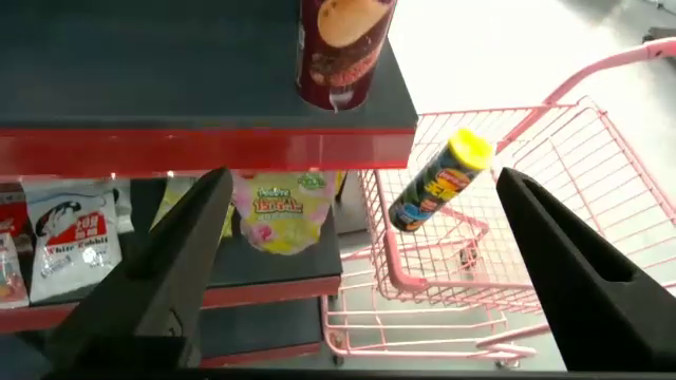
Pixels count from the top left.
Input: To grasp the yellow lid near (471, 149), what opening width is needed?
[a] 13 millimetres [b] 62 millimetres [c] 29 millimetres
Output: [b]
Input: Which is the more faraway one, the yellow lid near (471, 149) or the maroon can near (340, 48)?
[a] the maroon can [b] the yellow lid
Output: [b]
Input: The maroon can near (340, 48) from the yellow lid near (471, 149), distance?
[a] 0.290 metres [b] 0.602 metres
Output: [a]
